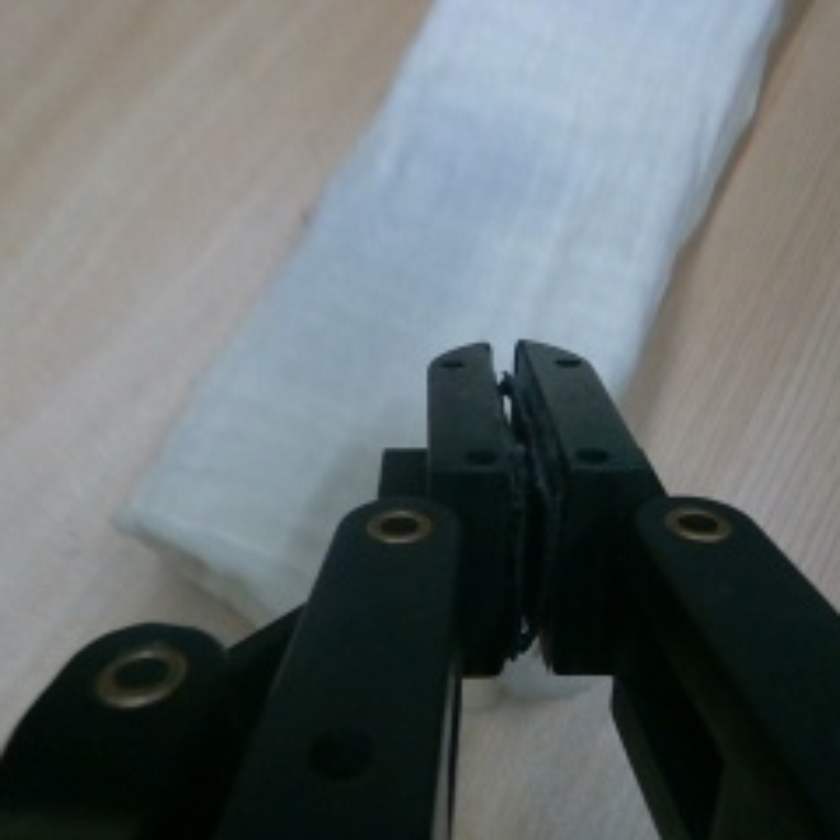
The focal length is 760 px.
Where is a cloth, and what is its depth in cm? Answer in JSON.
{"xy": [477, 285], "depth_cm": 16.4}
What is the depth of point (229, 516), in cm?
13.9
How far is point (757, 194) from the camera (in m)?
0.185
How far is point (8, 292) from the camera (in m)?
0.153
